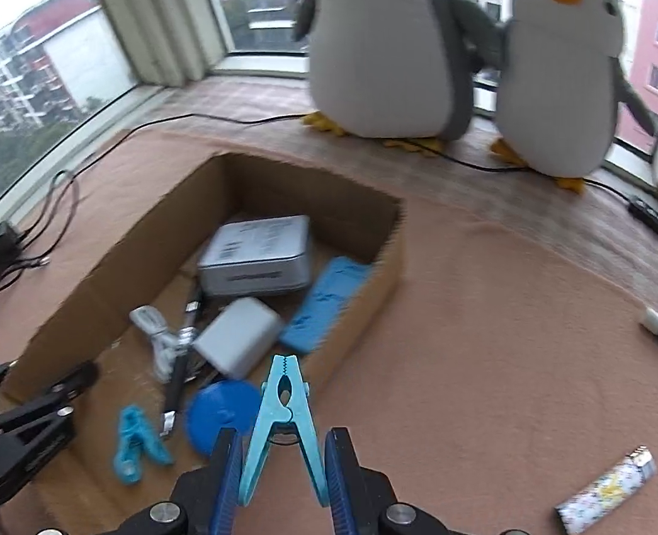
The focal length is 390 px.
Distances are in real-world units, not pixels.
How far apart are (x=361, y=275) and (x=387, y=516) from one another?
0.204 metres

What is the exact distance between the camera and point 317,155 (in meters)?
0.391

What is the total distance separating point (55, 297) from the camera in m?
0.315

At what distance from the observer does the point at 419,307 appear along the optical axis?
0.262m

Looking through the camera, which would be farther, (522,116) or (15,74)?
(15,74)

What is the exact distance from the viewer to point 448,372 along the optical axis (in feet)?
0.755

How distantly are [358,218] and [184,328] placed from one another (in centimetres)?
13.8

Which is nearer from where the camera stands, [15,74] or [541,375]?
[541,375]

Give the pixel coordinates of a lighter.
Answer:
[607,491]

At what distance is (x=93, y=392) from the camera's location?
0.785 ft

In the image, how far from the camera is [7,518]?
17.7 centimetres

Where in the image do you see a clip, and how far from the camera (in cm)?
(278,426), 11.5 cm

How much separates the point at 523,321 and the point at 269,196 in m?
0.214

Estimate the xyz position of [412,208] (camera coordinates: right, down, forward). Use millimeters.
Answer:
(70, -51, 323)

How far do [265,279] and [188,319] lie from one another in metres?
0.061

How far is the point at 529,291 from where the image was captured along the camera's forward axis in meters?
0.262

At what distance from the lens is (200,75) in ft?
1.923

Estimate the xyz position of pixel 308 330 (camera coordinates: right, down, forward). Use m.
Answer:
(-0.013, 0.040, 0.243)

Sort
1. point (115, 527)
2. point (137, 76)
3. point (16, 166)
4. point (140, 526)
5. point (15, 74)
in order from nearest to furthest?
point (140, 526)
point (115, 527)
point (15, 74)
point (16, 166)
point (137, 76)
